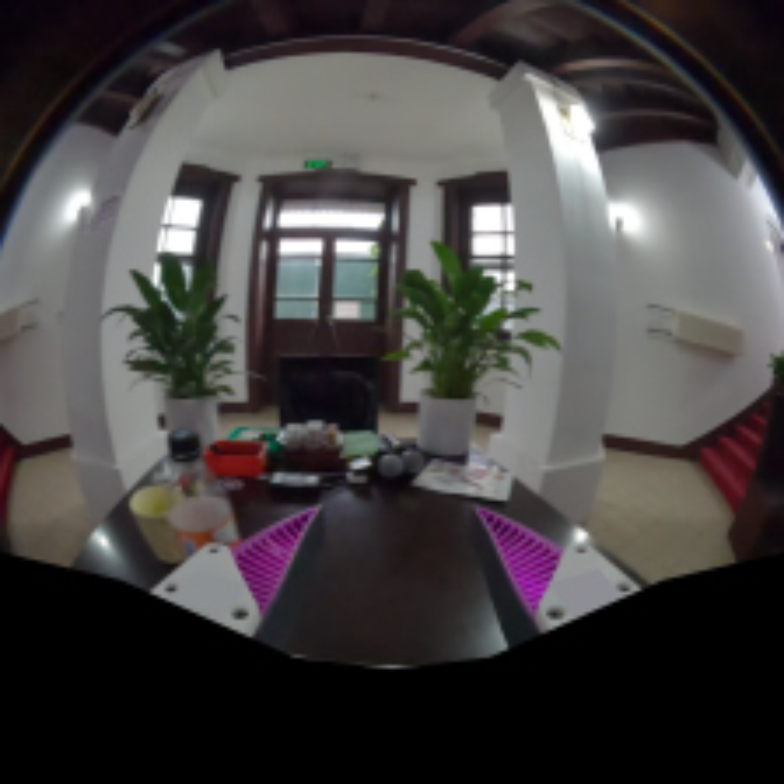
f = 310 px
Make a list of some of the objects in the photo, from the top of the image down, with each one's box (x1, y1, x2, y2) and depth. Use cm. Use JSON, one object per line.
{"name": "potted green plant", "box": [385, 242, 560, 455], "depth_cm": 80.9}
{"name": "potted green plant", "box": [102, 252, 238, 444], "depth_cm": 58.5}
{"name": "black chair", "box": [280, 368, 378, 430], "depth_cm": 118.1}
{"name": "white plant pot", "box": [416, 392, 476, 458], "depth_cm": 77.8}
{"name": "white plant pot", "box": [164, 396, 220, 448], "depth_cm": 64.2}
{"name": "clear plastic bottle", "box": [168, 430, 238, 556], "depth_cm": 24.2}
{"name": "red plastic box", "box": [203, 441, 266, 476], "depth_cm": 57.8}
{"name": "magazine", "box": [413, 455, 511, 500], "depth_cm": 64.9}

